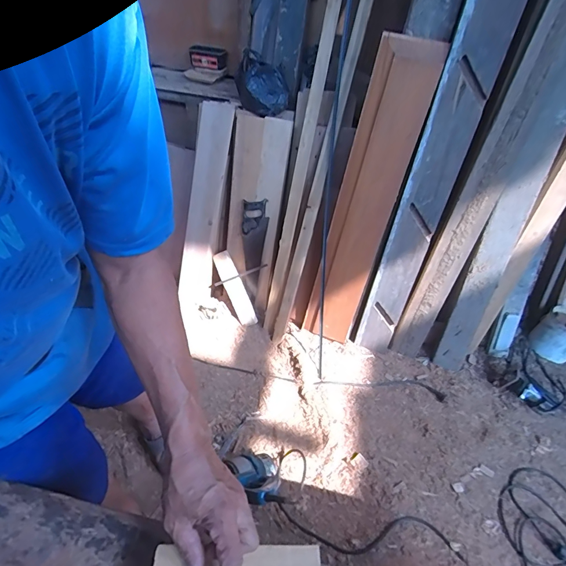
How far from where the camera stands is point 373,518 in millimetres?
1060

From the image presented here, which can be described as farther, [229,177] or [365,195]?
[229,177]

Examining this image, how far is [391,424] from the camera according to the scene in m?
1.286

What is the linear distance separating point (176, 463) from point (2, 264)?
0.855ft

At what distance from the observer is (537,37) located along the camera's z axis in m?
0.787

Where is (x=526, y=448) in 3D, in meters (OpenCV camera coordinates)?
(0.861, 0.584, 1.270)

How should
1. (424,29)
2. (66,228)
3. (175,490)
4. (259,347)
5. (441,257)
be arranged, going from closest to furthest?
1. (66,228)
2. (175,490)
3. (424,29)
4. (441,257)
5. (259,347)

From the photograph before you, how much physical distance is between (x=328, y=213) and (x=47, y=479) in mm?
1020

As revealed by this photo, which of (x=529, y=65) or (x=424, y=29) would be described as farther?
(x=424, y=29)

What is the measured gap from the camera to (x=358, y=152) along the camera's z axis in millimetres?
1096

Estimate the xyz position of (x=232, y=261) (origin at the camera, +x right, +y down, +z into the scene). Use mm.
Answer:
(-210, -90, 1487)

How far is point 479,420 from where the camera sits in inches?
52.33

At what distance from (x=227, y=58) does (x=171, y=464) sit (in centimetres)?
145.1

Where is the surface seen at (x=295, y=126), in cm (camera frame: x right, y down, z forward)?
(4.3, -54.2, 124.3)

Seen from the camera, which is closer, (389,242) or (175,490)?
(175,490)

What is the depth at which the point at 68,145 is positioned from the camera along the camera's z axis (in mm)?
259

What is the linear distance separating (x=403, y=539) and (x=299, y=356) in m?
0.637

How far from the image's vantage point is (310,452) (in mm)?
1192

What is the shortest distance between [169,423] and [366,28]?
1164 mm

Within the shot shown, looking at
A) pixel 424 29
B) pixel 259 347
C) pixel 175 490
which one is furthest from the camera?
pixel 259 347

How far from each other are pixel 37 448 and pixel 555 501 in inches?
57.58

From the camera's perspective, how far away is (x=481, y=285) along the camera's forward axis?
1.292 metres

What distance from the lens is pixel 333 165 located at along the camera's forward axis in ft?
3.877
